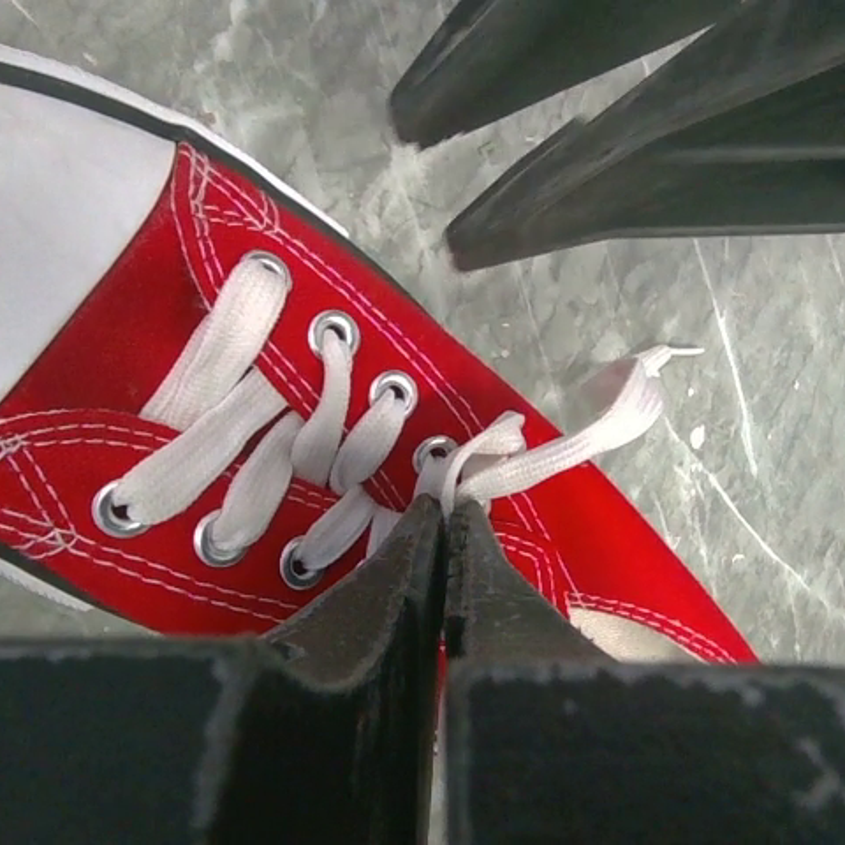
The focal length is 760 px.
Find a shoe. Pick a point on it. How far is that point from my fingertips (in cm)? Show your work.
Where the fingertips would meet: pixel (451, 516), depth ≈ 14.9 cm
Shoe: pixel (76, 338), depth ≈ 11.7 cm
Forward = object depth - fingertip depth = 11.7 - 14.9 = -3.2 cm
Right of the fingertips ≈ -5.7 cm
Down from the fingertips ≈ -3.1 cm
Total distance = √(forward² + right² + down²) = √((-3.2)² + (-5.7)² + (-3.1)²) = 7.2 cm
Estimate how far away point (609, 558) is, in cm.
16.2
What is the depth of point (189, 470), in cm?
12.5
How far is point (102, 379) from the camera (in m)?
0.120
